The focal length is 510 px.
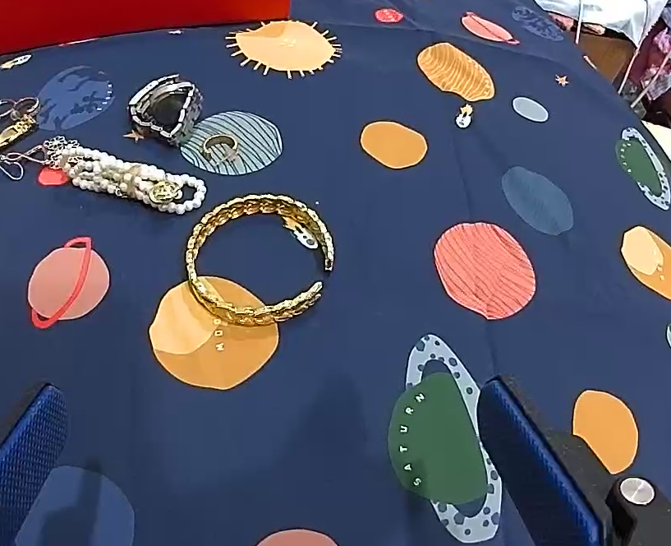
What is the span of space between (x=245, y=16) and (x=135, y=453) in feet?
0.896

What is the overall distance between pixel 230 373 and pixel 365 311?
0.184ft

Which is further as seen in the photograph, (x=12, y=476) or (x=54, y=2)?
(x=54, y=2)

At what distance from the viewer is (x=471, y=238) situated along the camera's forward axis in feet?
0.724

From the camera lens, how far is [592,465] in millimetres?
81

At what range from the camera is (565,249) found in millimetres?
225

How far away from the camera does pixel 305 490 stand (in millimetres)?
151

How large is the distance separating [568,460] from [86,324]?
0.164 m

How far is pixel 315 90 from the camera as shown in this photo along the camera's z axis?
271 mm

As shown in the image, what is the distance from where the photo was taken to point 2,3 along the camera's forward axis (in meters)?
0.237

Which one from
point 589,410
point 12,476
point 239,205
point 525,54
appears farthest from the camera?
point 525,54

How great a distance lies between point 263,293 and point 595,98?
28.0 centimetres

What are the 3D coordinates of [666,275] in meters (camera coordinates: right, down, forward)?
(0.174, 0.004, 0.225)

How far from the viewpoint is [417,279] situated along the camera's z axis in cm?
20.4

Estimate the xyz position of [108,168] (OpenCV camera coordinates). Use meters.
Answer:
(-0.098, -0.045, 0.202)

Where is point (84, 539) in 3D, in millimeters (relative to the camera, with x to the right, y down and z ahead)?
(-76, 85, 130)

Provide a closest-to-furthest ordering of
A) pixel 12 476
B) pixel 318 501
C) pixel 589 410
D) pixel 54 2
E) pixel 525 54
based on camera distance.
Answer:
pixel 12 476 → pixel 318 501 → pixel 589 410 → pixel 54 2 → pixel 525 54

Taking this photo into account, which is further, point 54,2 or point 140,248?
point 54,2

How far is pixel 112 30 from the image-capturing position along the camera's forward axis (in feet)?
0.917

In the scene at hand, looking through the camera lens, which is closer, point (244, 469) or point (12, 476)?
point (12, 476)

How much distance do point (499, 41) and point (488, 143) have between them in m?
0.135

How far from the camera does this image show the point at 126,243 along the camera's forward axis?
0.647 feet

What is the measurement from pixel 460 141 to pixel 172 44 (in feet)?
0.600
